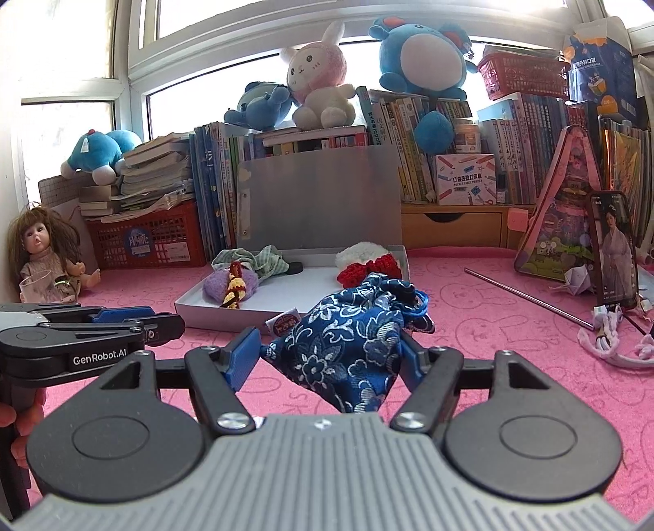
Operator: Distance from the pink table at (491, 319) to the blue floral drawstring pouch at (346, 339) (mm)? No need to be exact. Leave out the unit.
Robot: 290
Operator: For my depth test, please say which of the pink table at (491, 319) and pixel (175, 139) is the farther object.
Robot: pixel (175, 139)
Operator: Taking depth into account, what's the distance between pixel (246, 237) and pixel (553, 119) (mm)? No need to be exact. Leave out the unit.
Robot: 692
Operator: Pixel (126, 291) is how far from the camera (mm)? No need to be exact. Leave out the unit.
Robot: 517
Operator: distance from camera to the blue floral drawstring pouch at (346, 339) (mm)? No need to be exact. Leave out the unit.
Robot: 114
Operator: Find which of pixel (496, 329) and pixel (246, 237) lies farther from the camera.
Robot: pixel (246, 237)
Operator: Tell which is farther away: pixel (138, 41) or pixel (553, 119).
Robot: pixel (138, 41)
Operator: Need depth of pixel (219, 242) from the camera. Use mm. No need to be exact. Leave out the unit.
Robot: 631
